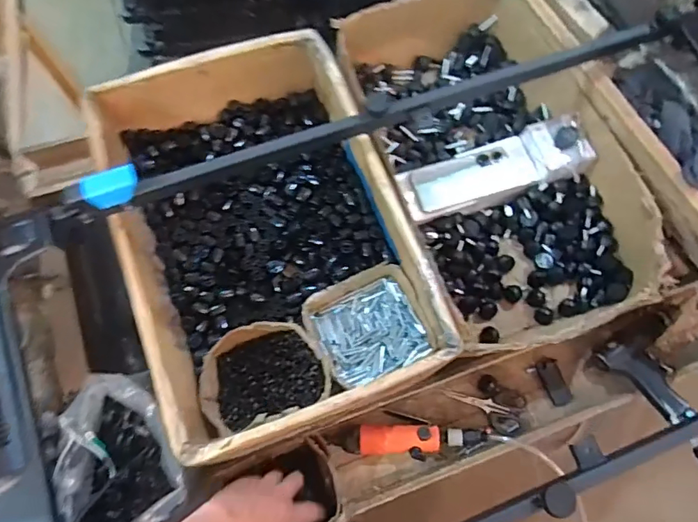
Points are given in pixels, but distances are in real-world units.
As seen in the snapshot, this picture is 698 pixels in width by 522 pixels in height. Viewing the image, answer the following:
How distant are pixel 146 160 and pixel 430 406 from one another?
23.27 inches

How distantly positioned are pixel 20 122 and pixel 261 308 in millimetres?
640

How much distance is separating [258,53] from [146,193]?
29.0 centimetres

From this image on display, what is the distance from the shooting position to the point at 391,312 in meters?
0.73

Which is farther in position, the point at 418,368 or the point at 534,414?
the point at 534,414

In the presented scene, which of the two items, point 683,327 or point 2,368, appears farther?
point 683,327

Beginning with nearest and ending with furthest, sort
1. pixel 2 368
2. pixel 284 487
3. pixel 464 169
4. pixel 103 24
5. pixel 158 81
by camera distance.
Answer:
pixel 2 368 → pixel 284 487 → pixel 158 81 → pixel 464 169 → pixel 103 24

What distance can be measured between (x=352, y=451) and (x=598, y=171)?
1.894ft

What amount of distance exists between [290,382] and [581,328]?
0.39 metres

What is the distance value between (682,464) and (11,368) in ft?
4.69

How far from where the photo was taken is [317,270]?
0.76 meters

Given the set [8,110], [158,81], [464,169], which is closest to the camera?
[158,81]

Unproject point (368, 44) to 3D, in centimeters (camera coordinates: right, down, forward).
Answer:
(3.6, -37.8, 86.3)

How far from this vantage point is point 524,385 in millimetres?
785

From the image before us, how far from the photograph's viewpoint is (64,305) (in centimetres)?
93.7

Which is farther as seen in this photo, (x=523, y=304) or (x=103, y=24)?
(x=103, y=24)

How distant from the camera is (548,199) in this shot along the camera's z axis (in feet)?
2.58

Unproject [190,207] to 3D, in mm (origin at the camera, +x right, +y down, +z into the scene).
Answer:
(-245, -82, 777)

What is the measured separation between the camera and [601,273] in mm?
751

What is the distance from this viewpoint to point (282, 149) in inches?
25.06

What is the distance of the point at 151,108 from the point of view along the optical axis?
2.368 ft

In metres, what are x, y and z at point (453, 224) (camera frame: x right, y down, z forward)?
(0.163, -0.056, 0.759)

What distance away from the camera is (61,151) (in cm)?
93.6
